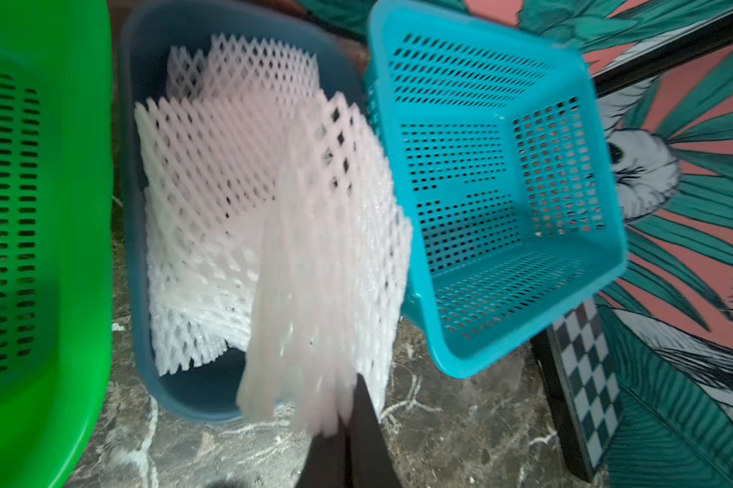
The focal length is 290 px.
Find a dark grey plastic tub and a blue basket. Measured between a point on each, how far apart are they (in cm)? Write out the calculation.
Dark grey plastic tub: at (178, 18), depth ≈ 19.1 cm
Blue basket: at (481, 97), depth ≈ 38.2 cm
Gap across the image ≈ 28.9 cm
Depth gap = 38.2 − 19.1 = 19.1 cm
Total distance = √(gap across the image² + depth gap²) = √(28.9² + 19.1²) = 34.6 cm
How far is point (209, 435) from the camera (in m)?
0.22
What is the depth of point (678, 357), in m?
0.46
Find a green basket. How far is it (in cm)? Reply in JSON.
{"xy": [25, 175], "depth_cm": 18.2}
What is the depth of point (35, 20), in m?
0.16
